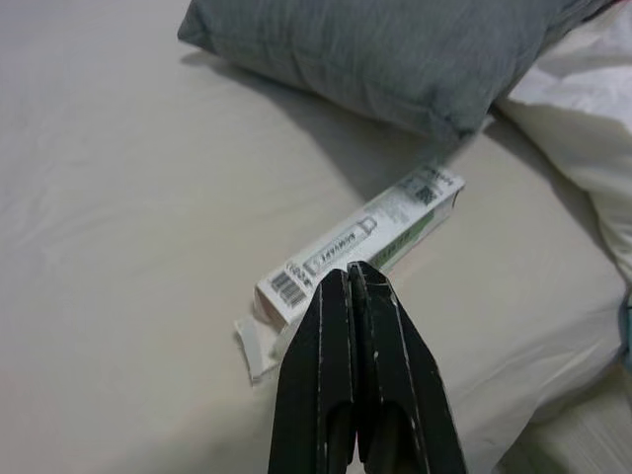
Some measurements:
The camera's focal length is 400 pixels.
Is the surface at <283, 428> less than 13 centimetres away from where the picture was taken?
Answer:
yes
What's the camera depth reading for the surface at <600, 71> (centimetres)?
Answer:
25.7 centimetres
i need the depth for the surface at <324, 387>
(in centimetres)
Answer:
6.7 centimetres
